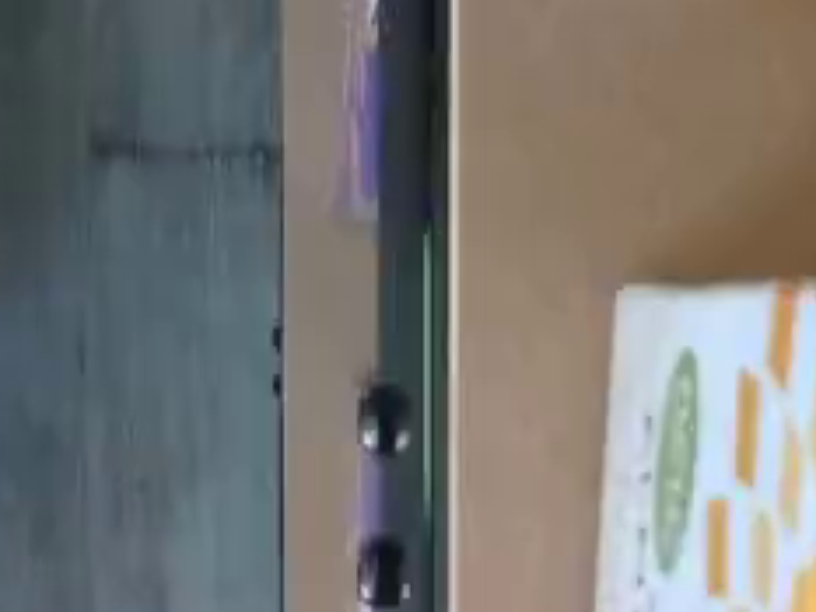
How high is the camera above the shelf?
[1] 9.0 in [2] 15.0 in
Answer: 1
